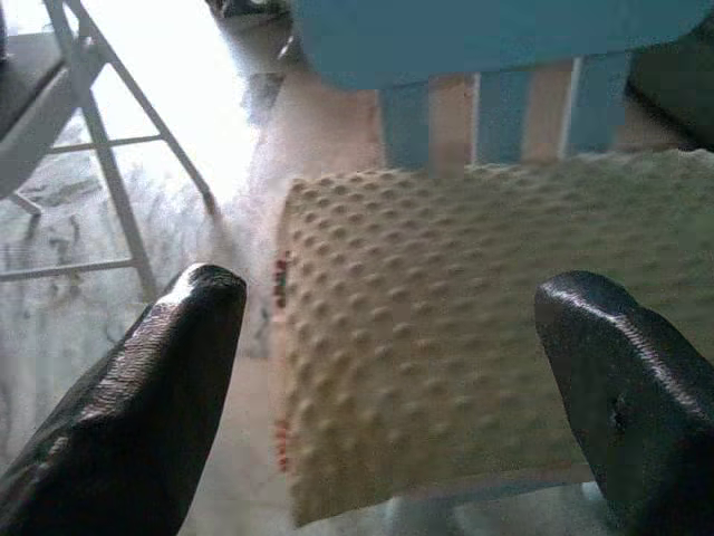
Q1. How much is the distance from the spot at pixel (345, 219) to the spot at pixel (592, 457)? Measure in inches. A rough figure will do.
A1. The segment joining the spot at pixel (345, 219) and the spot at pixel (592, 457) has a length of 12in.

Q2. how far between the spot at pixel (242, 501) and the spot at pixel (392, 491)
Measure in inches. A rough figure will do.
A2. The vector from the spot at pixel (242, 501) to the spot at pixel (392, 491) has a length of 18in.

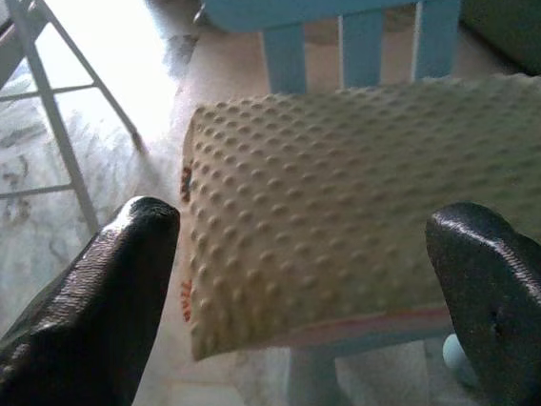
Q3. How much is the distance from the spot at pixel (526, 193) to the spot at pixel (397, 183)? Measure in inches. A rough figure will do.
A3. The segment joining the spot at pixel (526, 193) and the spot at pixel (397, 183) has a length of 4in.

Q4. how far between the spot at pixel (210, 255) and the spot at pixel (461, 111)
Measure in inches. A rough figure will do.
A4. The vector from the spot at pixel (210, 255) to the spot at pixel (461, 111) has a length of 11in.

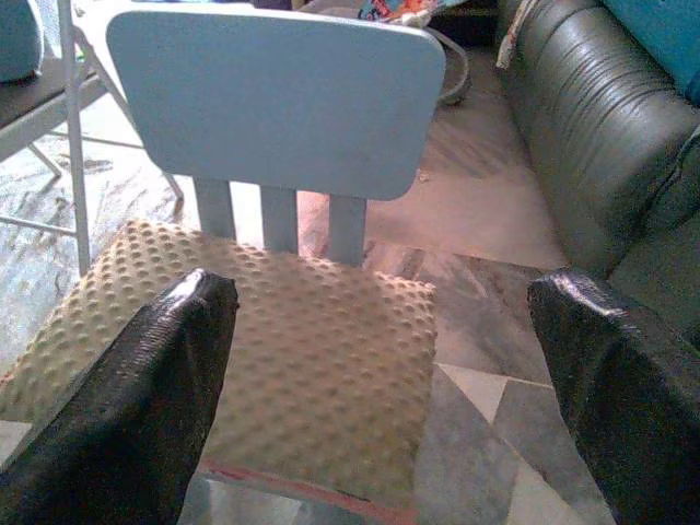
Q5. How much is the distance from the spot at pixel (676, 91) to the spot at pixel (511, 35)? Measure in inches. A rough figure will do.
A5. The segment joining the spot at pixel (676, 91) and the spot at pixel (511, 35) has a length of 24in.

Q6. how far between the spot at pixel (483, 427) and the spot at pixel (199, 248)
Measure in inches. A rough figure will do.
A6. The vector from the spot at pixel (483, 427) to the spot at pixel (199, 248) has a length of 24in.

